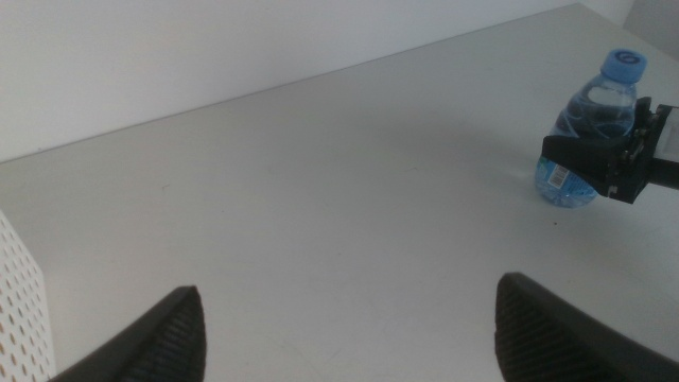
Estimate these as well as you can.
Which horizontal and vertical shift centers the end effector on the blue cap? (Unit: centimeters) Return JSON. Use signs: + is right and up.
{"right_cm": 23.3, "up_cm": 2.5}
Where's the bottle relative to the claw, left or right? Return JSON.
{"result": "right"}
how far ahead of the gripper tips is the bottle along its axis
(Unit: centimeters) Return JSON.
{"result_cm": 32.4}
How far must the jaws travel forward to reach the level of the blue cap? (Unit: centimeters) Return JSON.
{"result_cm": 31.2}
